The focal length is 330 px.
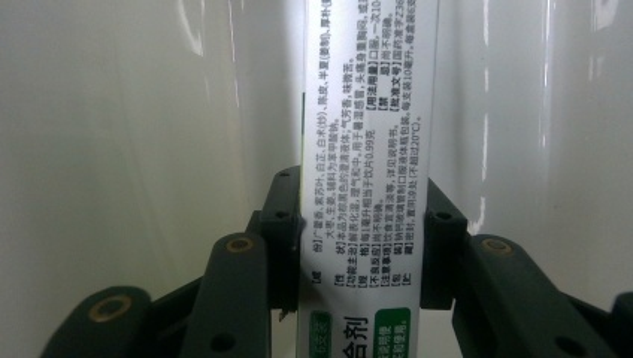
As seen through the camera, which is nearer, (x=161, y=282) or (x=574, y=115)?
(x=574, y=115)

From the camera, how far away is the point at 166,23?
174 millimetres

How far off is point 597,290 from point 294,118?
0.18 meters

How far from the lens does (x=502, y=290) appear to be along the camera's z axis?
5.9 cm

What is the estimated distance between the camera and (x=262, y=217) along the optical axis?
79 millimetres

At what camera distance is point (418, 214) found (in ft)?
0.26

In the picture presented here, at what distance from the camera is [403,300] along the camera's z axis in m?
0.08

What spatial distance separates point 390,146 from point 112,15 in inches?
7.28

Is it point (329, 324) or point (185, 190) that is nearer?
point (329, 324)

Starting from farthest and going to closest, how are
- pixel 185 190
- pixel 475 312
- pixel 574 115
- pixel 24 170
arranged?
pixel 24 170
pixel 185 190
pixel 574 115
pixel 475 312

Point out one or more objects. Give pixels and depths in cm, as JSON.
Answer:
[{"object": "printed carton", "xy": [366, 90], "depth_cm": 7.5}]

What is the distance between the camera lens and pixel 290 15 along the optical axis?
16.5 cm

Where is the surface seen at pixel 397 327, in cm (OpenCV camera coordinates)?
(2.0, 3.6, 7.9)

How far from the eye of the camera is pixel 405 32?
0.07m

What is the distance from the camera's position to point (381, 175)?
7.6 centimetres

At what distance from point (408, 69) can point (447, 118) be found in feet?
0.33

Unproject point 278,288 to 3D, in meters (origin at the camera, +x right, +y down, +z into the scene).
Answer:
(-0.009, 0.027, 0.081)

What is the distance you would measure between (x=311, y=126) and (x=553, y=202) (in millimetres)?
150
